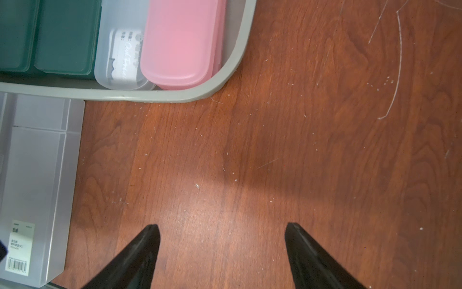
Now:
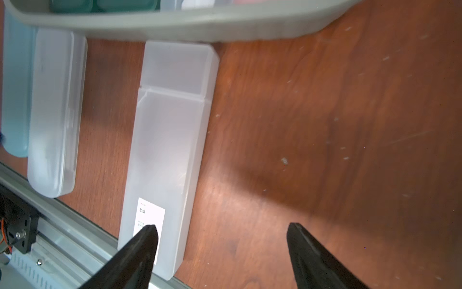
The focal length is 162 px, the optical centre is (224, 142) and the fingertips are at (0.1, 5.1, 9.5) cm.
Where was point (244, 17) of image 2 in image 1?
[145, 99]
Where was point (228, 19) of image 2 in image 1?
[135, 99]
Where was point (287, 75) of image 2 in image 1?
[195, 124]
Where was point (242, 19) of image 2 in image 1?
[144, 100]
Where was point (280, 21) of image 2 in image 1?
[171, 100]
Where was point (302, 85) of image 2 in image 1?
[205, 130]
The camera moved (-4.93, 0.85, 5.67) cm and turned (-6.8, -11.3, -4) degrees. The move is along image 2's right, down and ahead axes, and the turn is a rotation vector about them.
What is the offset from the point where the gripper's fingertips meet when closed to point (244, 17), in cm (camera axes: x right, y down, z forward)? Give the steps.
Same point in image 1: (145, 99)
Lens distortion: small
Corrected for the turn = (145, 99) rotated by (6.8, 11.3, 4) degrees = (183, 77)
Parallax in x = 183 - 244 = -61 px
Pixels from centre = 183 - 224 = -41 px
Depth = (focal length * move right - pixels from centre * move ahead) / parallax = (162 * (-4.93) - (-41) * 5.67) / (-61) = (-798.66 - (-232.47)) / (-61) = -566.19 / (-61) = 9.3 cm
Right of the camera ≈ 1.1 cm
Down from the camera ≈ -6.7 cm
Offset = (right, down, depth) - fingertips = (1.1, -6.7, 9.3) - (0.1, 5.1, 9.5) = (1.0, -11.8, -0.2) cm
Between the fingers? no
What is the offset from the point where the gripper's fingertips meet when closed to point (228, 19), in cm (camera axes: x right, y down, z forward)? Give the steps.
Same point in image 1: (135, 99)
Lens distortion: small
Corrected for the turn = (135, 99) rotated by (6.8, 11.3, 4) degrees = (174, 77)
Parallax in y = 77 - 19 = 58 px
Pixels from centre = 77 - 142 = -65 px
Depth = (focal length * move down - pixels from centre * move ahead) / parallax = (162 * 0.85 - (-65) * 5.67) / 58 = (137.7 - (-368.55)) / 58 = 506.25 / 58 = 8.7 cm
Right of the camera ≈ 0.2 cm
Down from the camera ≈ -6.2 cm
Offset = (right, down, depth) - fingertips = (0.2, -6.2, 8.7) - (0.1, 5.1, 9.5) = (0.1, -11.3, -0.8) cm
Between the fingers? no
